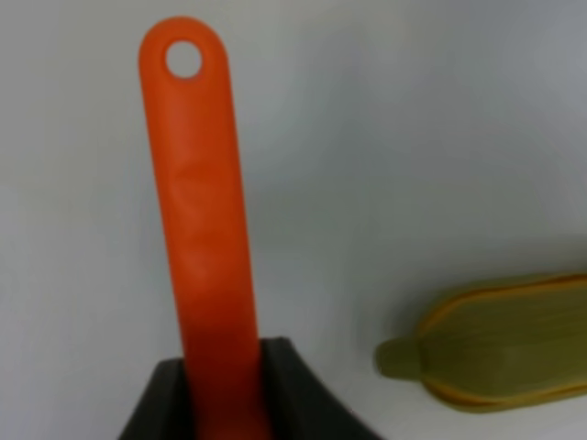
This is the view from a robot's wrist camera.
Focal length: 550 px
The surface at <576, 236> has a depth from the camera of 214 millimetres.
The estimated depth of the surface at <190, 178> from the camera is 102 millimetres.
From the viewpoint of this photo, the surface at <104, 358> is 198 millimetres away.
By my estimate, the surface at <337, 302> is 205 millimetres from the camera.
The camera sees the surface at <470, 37> at a depth of 217 millimetres.
Looking through the camera, the surface at <253, 84> is about 208 millimetres away.
The direct distance between the surface at <253, 84> and the surface at <337, 302> works out to 87 millimetres.
Measured in 3D, the distance from the surface at <190, 178> to the surface at <533, 43> is 175 millimetres.
